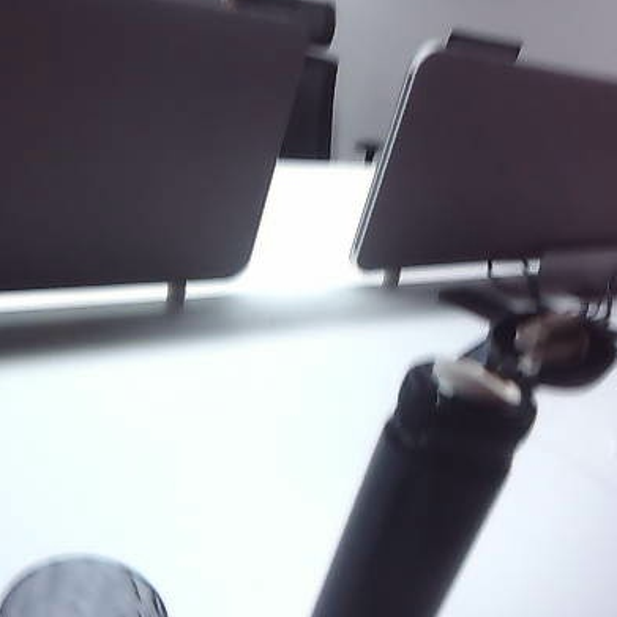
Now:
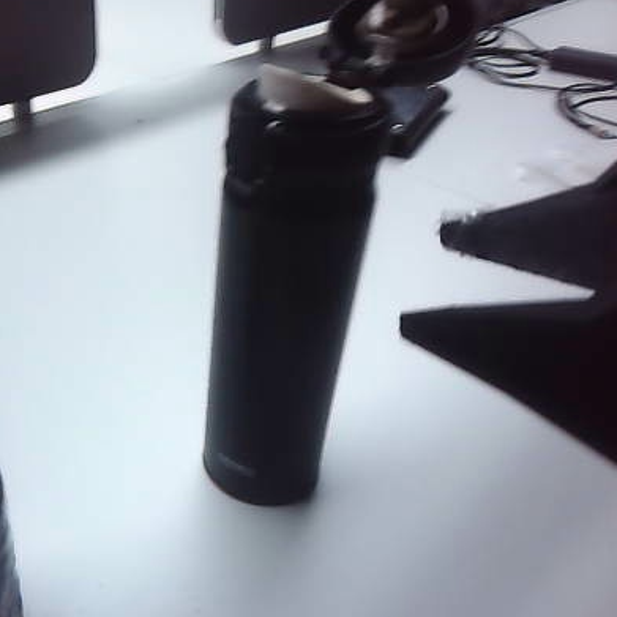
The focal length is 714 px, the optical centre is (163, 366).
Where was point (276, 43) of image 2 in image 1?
[401, 277]
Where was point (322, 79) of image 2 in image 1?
[481, 372]
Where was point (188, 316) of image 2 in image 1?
[299, 509]
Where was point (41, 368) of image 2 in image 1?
[168, 524]
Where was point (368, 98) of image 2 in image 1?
[519, 399]
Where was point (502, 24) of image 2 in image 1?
[613, 304]
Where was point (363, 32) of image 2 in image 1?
[517, 341]
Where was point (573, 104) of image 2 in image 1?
out of view
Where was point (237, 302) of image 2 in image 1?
[374, 522]
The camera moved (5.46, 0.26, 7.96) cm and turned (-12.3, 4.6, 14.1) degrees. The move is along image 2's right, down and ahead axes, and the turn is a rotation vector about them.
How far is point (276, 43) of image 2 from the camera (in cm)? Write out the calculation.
Same point in image 1: (401, 277)
Lens distortion: small
Corrected for the turn = (401, 277) rotated by (12.3, -4.6, -14.1) degrees = (302, 68)
Shift in x = 302 - 276 = 26 px
Pixels from centre = 302 - 163 = 139 px
Depth = (focal length * move right - pixels from centre * move ahead) / shift = (714 * 5.46 - 139 * 7.96) / 26 = (3898.44 - 1106.44) / 26 = 2792 / 26 = 107.4 cm
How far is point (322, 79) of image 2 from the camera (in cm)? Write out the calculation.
Same point in image 1: (481, 372)
Lens distortion: small
Corrected for the turn = (481, 372) rotated by (12.3, -4.6, -14.1) degrees = (397, 149)
Shift in x = 397 - 322 = 75 px
Pixels from centre = 397 - 163 = 234 px
Depth = (focal length * move right - pixels from centre * move ahead) / shift = (714 * 5.46 - 234 * 7.96) / 75 = (3898.44 - 1862.64) / 75 = 2035.8 / 75 = 27.1 cm
